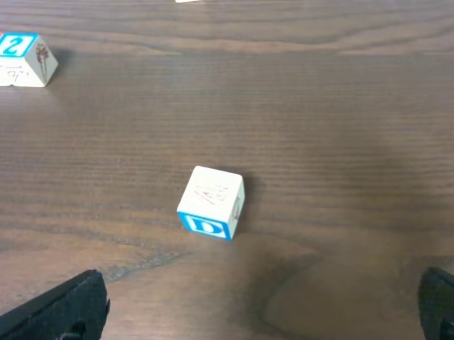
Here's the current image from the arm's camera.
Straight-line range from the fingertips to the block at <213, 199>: 9 cm.
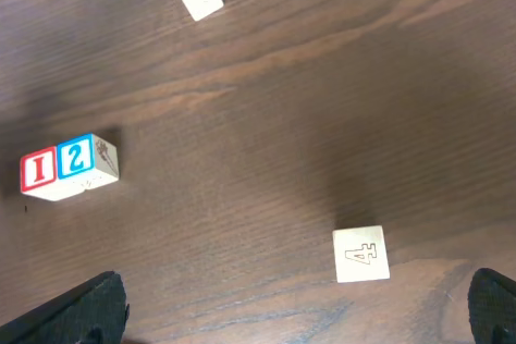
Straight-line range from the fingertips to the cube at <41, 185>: 24 cm.
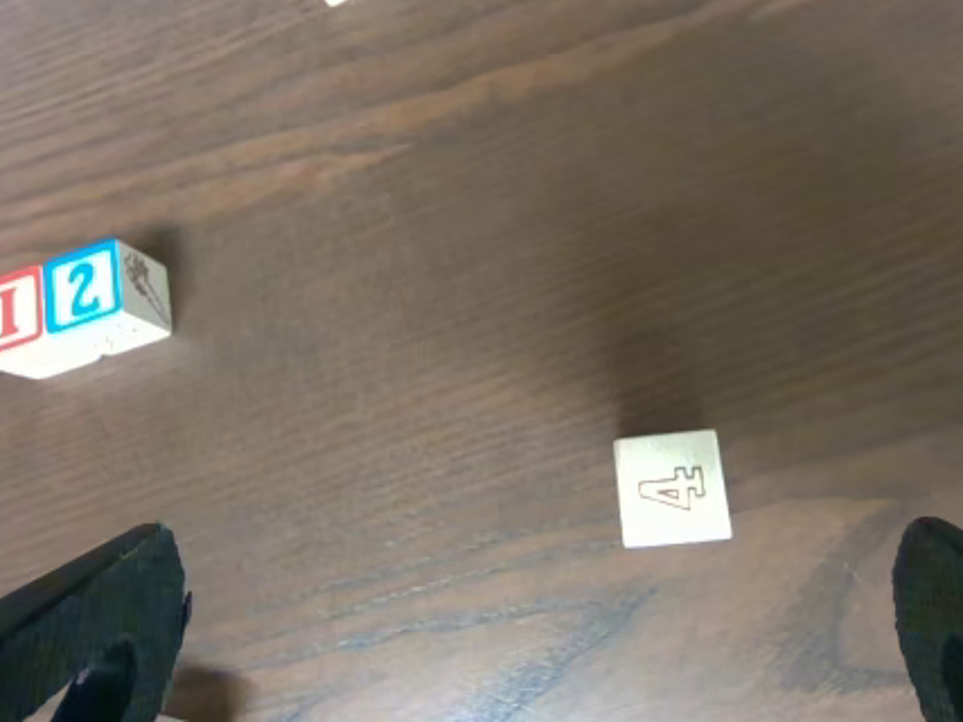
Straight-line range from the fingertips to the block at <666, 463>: 12 cm.
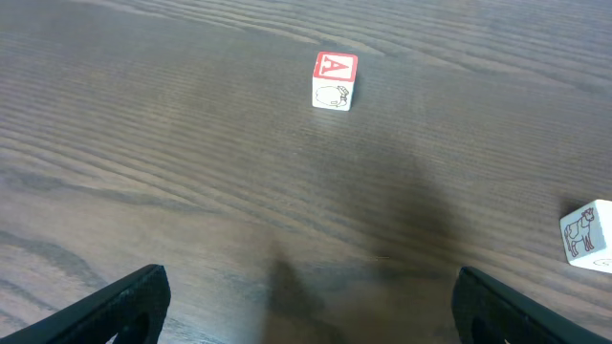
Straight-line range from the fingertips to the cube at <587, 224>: 18 cm.
